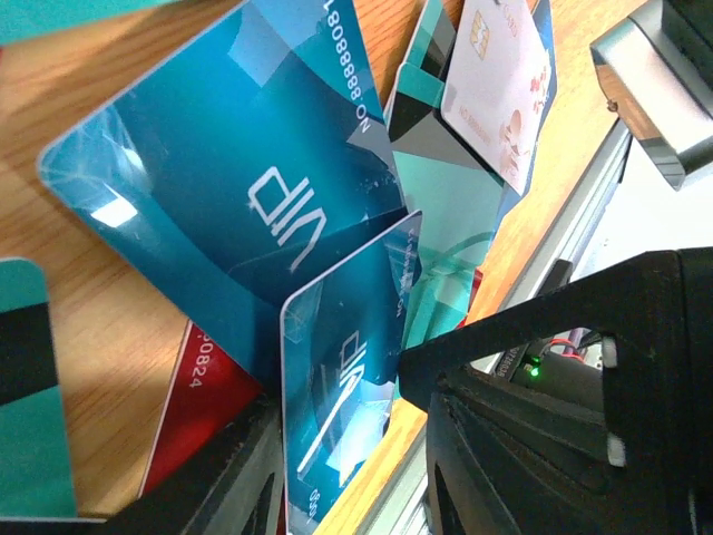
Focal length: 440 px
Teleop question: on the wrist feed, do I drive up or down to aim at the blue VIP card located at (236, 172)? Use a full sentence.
As shown by the wrist cam, the gripper reaches the blue VIP card located at (236, 172) in aim by moving up.
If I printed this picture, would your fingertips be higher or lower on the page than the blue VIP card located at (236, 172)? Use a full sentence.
In the picture, the fingertips appear lower than the blue VIP card located at (236, 172).
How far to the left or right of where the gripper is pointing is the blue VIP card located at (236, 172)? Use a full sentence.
Seen from the wrist camera, the blue VIP card located at (236, 172) is offset from the fingertips by 19 millimetres to the left.
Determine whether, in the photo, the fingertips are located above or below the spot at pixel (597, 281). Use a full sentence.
The fingertips appear below the spot at pixel (597, 281) in the photo.
